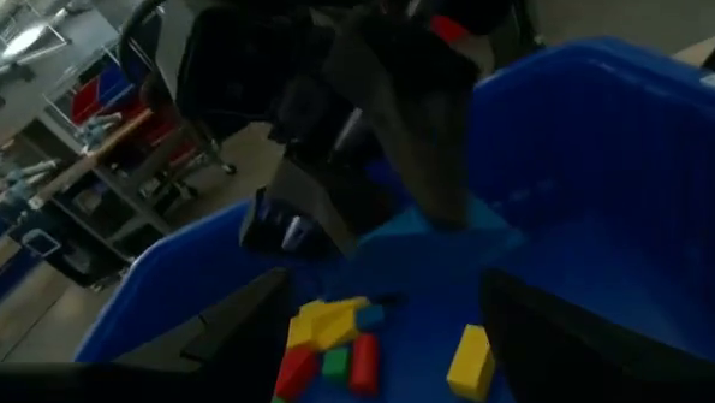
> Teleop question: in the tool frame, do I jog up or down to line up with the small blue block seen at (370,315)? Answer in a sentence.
In the end effector's frame, the vertical direction toward the small blue block seen at (370,315) is down.
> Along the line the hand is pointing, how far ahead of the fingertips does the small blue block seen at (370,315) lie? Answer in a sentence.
It's 307 millimetres.
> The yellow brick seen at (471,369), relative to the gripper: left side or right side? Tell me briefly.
Right, judging by the image.
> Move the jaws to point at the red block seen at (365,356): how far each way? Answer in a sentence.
You'd go 0 millimetres to the left and 237 millimetres down.
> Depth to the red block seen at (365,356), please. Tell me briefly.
430 millimetres or so.
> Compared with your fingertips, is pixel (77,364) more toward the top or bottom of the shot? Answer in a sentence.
Pixel (77,364) is closer to the bottom edge than the fingertips.
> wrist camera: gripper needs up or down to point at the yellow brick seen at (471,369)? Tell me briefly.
Should be down.
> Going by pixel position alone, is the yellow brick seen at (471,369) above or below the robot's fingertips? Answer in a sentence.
The yellow brick seen at (471,369) appears below the robot's fingertips in the shot.
